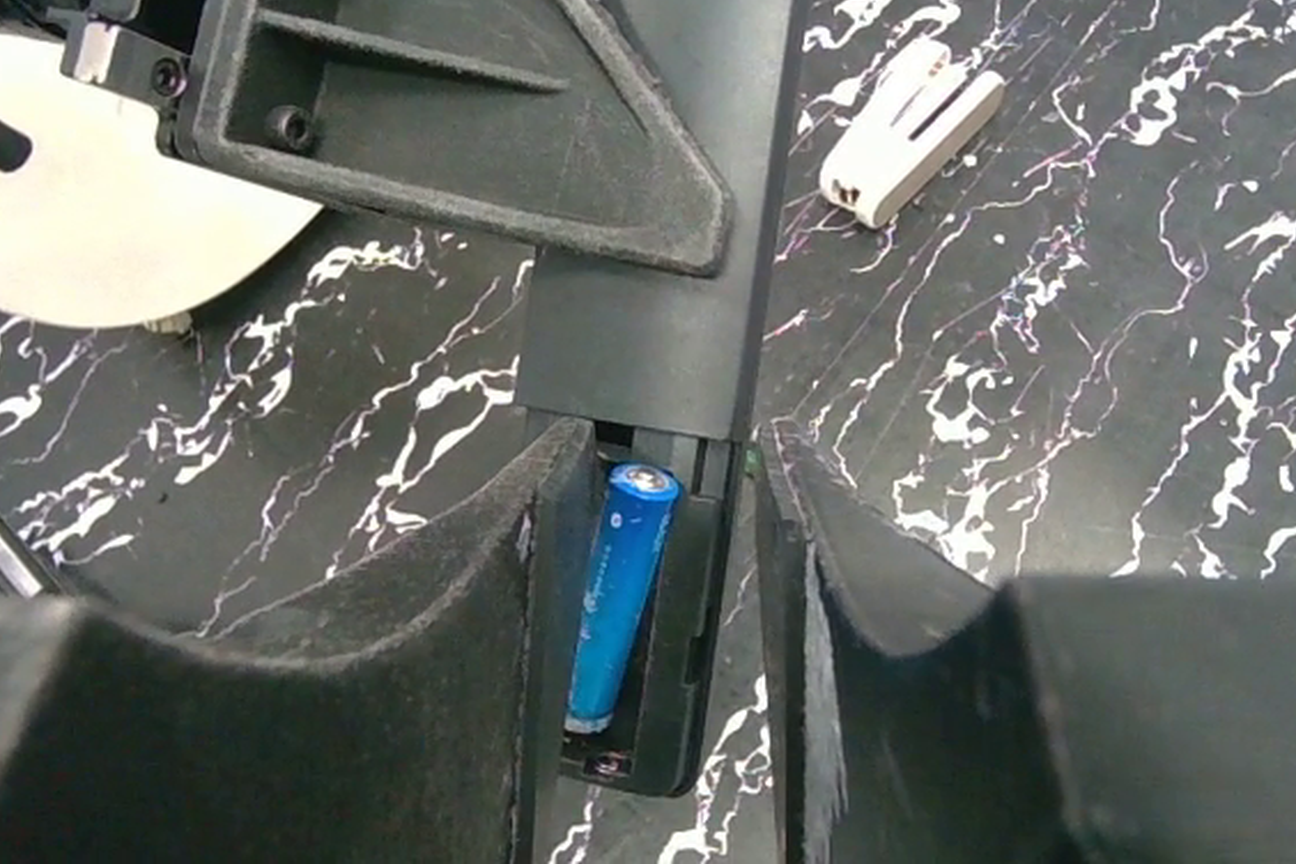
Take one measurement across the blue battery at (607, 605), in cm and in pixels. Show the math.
Actual size: about 4.2 cm
Endpoints: (571, 728), (650, 467)
Size in pixels = sqrt((650 - 571)^2 + (728 - 467)^2) = 273 px
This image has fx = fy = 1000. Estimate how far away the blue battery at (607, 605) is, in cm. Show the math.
Depth = focal length * actual size / size in pixels = 1000 * 4.2 / 273 = 15.4 cm
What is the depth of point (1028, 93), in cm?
53.1
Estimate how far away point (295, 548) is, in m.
0.478
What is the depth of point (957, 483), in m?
0.446
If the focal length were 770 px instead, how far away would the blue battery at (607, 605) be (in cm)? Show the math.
Depth = focal length * actual size / size in pixels = 770 * 4.2 / 273 = 11.8 cm
